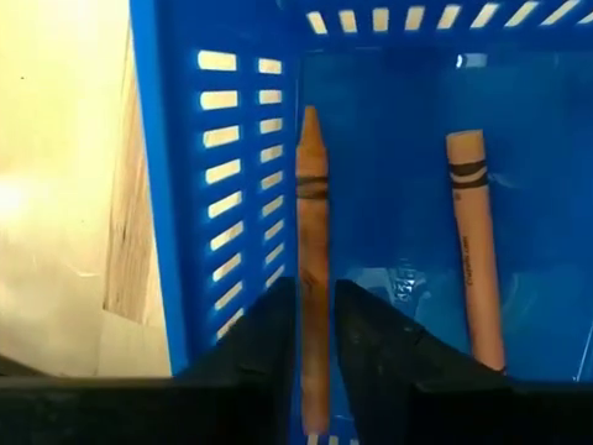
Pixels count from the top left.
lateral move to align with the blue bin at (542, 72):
Right 2.1 inches.
